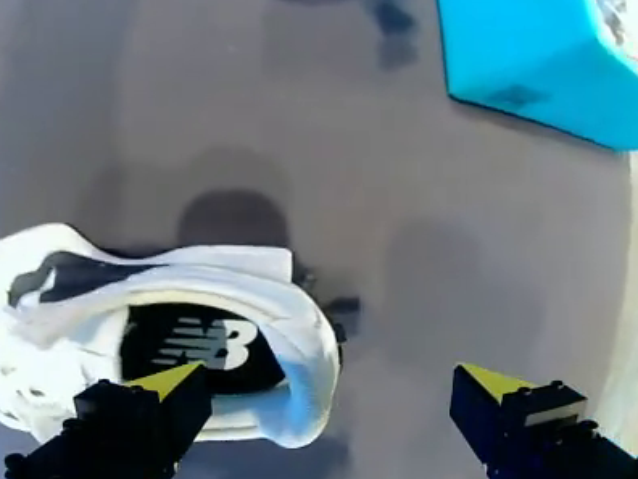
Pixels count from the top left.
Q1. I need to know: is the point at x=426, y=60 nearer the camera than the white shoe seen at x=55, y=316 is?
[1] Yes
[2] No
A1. [2]

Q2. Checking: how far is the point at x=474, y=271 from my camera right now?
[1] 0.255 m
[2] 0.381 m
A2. [1]

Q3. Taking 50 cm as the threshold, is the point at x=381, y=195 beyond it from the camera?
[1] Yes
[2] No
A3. [2]

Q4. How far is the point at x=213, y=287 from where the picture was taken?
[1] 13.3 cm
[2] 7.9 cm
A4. [1]

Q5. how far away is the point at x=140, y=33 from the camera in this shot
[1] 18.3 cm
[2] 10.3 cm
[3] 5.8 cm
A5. [1]

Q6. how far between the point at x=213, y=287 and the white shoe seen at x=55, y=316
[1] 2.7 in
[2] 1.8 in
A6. [1]

